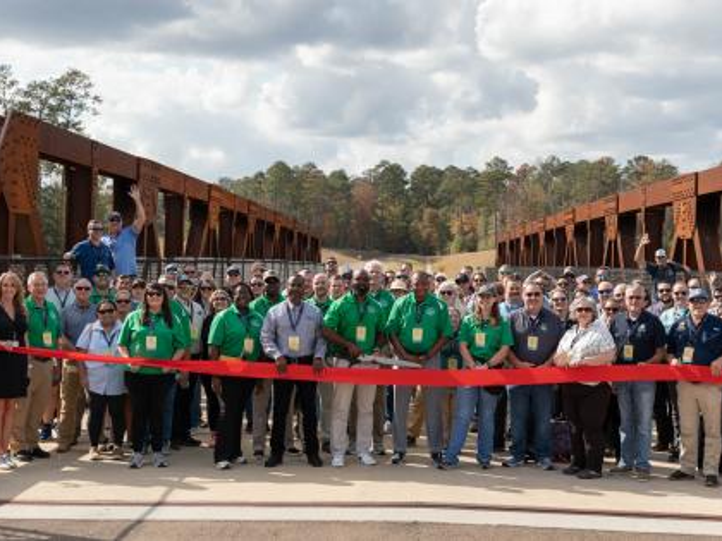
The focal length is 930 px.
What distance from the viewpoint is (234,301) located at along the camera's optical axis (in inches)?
352

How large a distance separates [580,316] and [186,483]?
3796 mm

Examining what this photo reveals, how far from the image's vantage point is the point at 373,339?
8980 mm

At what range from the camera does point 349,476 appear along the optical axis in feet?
27.3

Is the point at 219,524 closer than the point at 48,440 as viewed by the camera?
Yes

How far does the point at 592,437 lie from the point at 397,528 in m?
2.62

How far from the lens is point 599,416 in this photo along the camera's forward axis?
27.5ft

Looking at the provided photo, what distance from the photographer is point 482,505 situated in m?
7.21

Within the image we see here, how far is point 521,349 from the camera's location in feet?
29.1

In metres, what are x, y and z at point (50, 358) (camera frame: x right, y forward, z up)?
(-2.96, 9.03, -0.84)

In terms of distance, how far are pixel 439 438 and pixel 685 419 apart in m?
2.30

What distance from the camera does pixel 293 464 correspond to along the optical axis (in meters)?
8.96

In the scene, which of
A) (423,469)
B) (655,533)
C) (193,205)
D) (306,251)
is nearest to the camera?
(655,533)

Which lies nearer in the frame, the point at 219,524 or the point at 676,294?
the point at 219,524

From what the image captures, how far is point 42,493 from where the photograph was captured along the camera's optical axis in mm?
7592

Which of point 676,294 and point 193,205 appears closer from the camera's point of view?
point 676,294

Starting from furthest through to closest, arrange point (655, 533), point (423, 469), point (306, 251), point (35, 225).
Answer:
point (306, 251)
point (35, 225)
point (423, 469)
point (655, 533)

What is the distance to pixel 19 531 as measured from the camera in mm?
6534

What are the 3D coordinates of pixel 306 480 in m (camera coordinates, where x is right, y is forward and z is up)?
(-0.47, 8.20, -1.85)

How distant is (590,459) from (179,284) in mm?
4480

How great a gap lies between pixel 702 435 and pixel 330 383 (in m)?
3.78

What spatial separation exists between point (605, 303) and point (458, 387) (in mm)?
1615

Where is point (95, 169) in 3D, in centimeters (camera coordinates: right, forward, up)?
(-334, 1187, 128)
